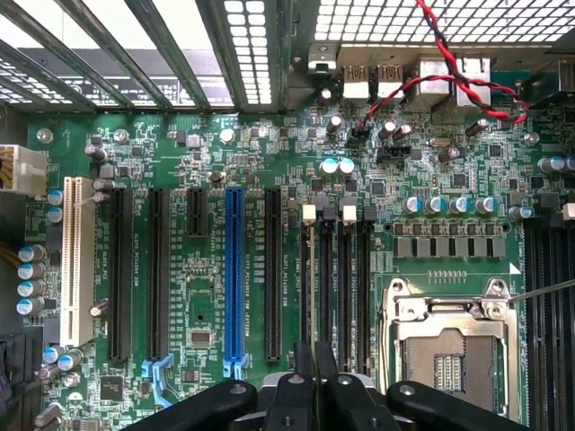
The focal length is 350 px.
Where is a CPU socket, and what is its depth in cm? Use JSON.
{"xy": [449, 356], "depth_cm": 19.1}
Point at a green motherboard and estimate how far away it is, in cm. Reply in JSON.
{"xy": [207, 296], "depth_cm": 19.2}
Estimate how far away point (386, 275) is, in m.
0.19
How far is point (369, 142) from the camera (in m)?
0.20
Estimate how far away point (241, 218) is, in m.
0.19
